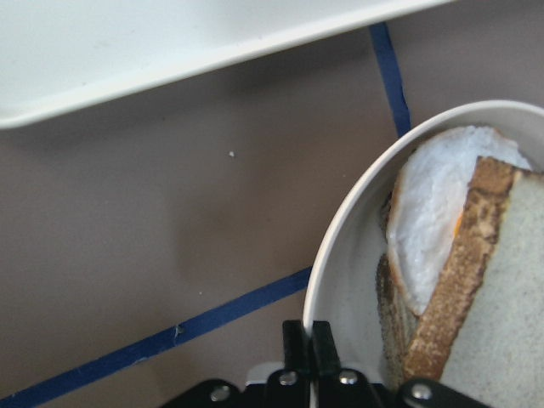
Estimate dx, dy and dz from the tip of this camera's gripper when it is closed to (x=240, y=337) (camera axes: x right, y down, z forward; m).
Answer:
(-0.029, 0.007, 0.034)

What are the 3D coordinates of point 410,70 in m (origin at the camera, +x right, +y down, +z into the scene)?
(0.067, -0.067, 0.193)

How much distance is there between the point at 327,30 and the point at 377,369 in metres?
0.172

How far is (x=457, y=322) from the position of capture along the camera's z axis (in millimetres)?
172

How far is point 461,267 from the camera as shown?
0.172 metres

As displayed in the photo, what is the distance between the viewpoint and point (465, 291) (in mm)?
170

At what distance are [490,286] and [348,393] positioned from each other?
8.9cm

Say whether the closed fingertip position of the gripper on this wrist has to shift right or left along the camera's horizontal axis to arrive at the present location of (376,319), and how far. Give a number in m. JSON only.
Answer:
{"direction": "right", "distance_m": 0.043}

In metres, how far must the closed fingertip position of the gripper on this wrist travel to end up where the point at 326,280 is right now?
0.039

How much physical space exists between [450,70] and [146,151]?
0.503 ft

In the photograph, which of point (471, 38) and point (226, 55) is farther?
point (471, 38)

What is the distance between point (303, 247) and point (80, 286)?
0.103m

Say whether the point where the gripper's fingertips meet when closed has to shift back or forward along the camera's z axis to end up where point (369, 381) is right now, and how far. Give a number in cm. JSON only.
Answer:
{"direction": "back", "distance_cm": 4.6}

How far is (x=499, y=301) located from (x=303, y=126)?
4.42 inches

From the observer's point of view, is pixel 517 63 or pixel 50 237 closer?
pixel 50 237

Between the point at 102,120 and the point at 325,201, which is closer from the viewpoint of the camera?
the point at 102,120

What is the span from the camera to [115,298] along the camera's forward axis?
0.178 m

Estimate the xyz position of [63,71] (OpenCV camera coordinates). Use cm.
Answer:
(-8.5, -5.4, 15.9)

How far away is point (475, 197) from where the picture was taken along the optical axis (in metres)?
0.174

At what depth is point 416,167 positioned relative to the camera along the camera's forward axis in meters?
0.185

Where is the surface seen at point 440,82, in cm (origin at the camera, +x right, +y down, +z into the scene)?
(8.4, -6.2, 19.8)

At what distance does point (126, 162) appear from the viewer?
17.1cm

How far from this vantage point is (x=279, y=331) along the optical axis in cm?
19.8

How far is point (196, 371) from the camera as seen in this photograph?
191 mm
